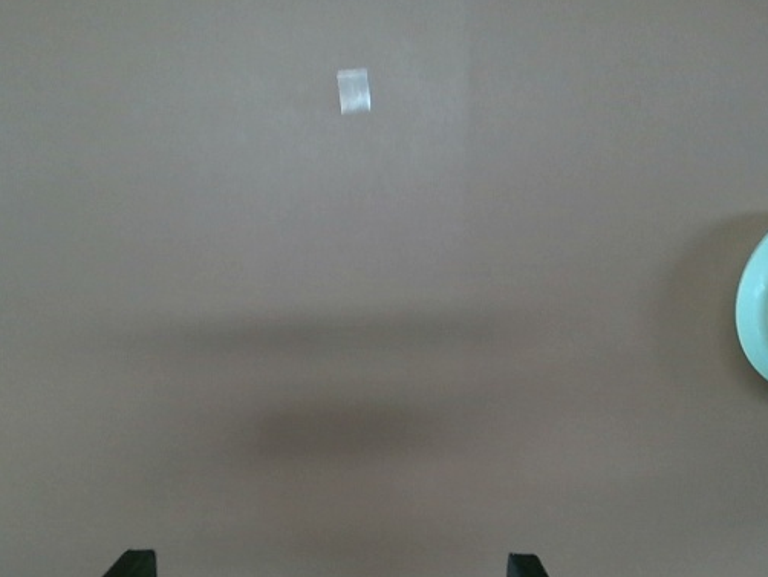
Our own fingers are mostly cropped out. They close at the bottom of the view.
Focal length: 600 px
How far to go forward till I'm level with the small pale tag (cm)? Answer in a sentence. Looking down the gripper's axis, the fingertips are behind the small pale tag by 32.7 cm.
